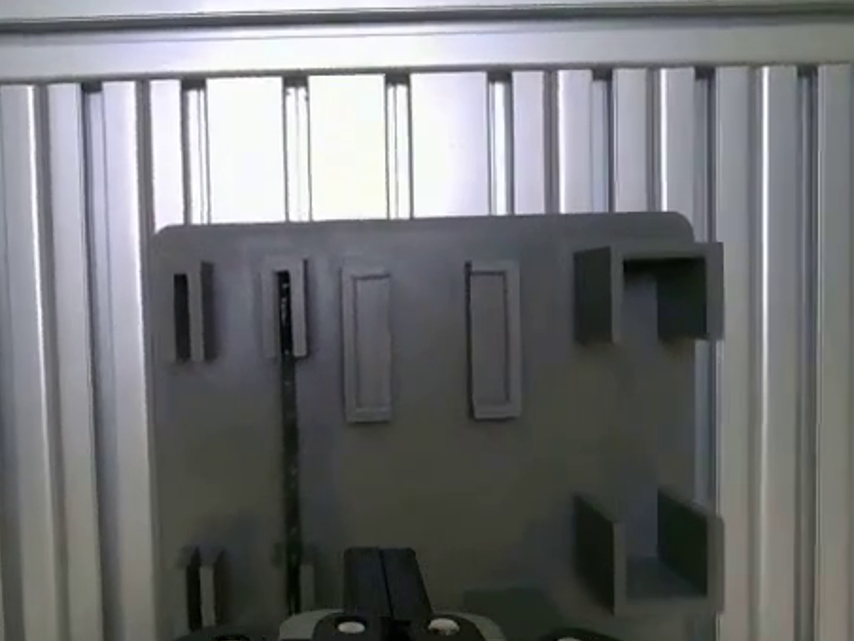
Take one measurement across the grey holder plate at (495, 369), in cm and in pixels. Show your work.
True size ≈ 20.6 cm
Edges: (158, 431), (694, 417)
Apparent size = √((694 - 158)² + (431 - 417)²) = 536 px
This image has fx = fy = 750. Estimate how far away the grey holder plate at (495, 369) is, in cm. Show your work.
Distance = focal length × true size / apparent size = 750 × 20.6 / 536 = 28.8 cm
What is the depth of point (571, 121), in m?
0.288
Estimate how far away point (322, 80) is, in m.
0.288
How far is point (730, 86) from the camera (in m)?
0.288
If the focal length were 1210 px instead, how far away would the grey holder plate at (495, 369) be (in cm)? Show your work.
Distance = focal length × true size / apparent size = 1210 × 20.6 / 536 = 46.5 cm
